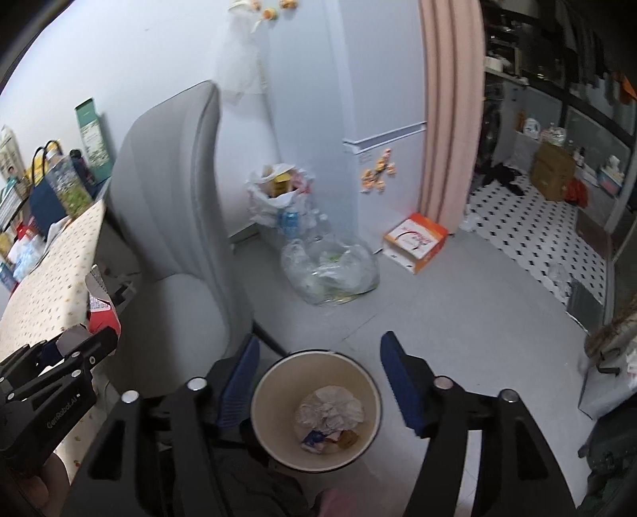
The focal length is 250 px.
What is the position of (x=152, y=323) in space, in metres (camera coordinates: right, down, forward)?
(-0.431, 0.132, 0.521)

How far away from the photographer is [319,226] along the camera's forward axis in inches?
41.58

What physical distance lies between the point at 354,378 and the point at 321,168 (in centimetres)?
77.2

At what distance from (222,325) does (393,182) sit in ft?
2.691

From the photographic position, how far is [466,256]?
1074 millimetres

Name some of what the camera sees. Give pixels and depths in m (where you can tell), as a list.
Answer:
- orange-and-white box [416,243]: 1.030 m
- white fridge [382,100]: 0.638 m
- grey chair [171,199]: 0.470 m
- clear plastic bag [331,275]
- carton [102,314]
- counter [44,302]

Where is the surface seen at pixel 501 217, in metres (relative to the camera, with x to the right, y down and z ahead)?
(1.186, -0.361, 1.232)

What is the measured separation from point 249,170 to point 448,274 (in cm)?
108.6

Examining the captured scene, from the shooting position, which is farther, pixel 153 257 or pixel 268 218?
pixel 268 218

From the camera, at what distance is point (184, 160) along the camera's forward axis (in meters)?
0.289

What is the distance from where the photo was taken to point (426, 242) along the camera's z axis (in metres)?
1.025

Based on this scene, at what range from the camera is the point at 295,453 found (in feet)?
1.378

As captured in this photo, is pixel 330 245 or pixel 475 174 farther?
pixel 475 174

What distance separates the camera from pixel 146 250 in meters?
0.567

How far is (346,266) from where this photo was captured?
861mm

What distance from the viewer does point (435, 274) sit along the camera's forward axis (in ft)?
3.396

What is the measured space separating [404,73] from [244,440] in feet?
4.524

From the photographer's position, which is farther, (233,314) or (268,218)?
(268,218)
